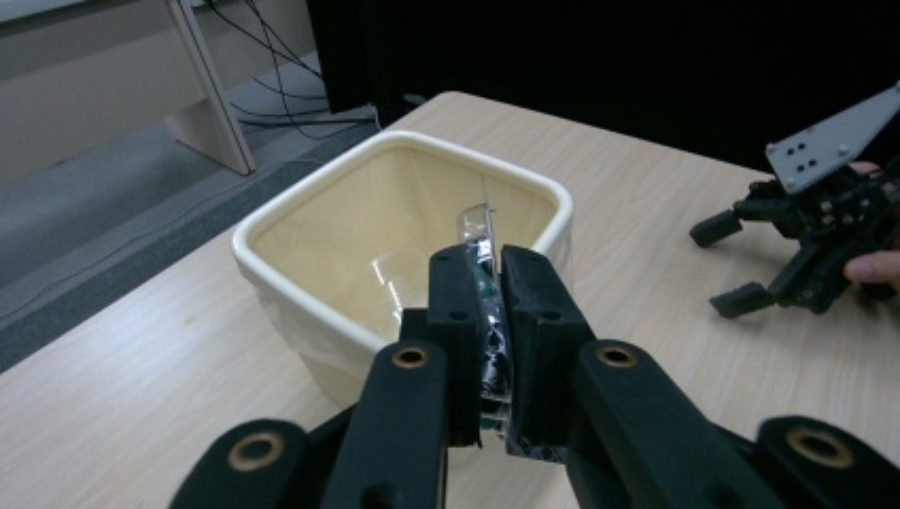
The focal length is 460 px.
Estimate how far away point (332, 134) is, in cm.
198.0
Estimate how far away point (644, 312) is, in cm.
39.4
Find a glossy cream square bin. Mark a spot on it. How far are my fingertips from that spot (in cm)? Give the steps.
Where the fingertips would meet: pixel (489, 285), depth ≈ 11.4 cm
Glossy cream square bin: pixel (336, 244), depth ≈ 33.3 cm
Forward = object depth − fingertip depth = 33.3 − 11.4 = 21.9 cm
Right of the fingertips ≈ -9.2 cm
Down from the fingertips ≈ -1.5 cm
Distance = √(forward² + right² + down²) = √(21.9² + (-9.2)² + (-1.5)²) = 23.8 cm
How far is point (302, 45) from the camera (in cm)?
184.0
